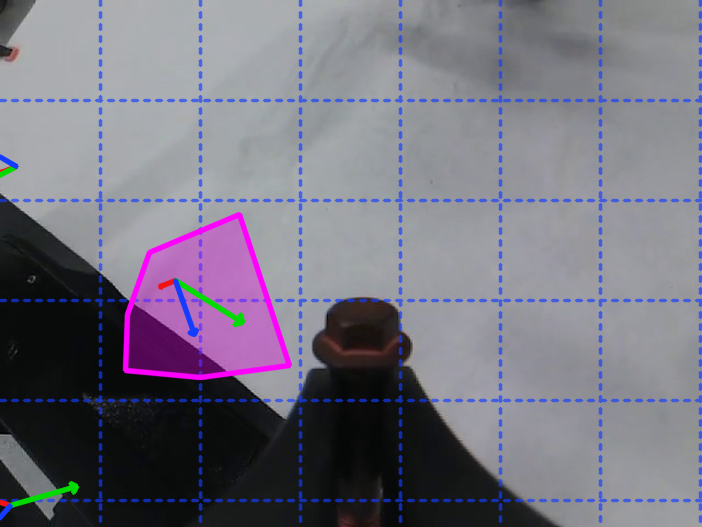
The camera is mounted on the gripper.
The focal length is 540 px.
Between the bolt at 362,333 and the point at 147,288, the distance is 38.6 centimetres.
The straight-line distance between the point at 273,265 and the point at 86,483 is 20.5 centimetres.
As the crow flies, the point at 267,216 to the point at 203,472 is 18.7 centimetres.
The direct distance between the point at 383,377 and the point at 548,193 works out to 28.1 centimetres.
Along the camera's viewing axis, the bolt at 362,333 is 9.7 centimetres out.
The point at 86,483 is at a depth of 38.9 centimetres.
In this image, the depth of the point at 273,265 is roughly 40.6 centimetres.
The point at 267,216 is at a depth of 42.1 centimetres.
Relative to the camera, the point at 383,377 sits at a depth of 10.0 centimetres.
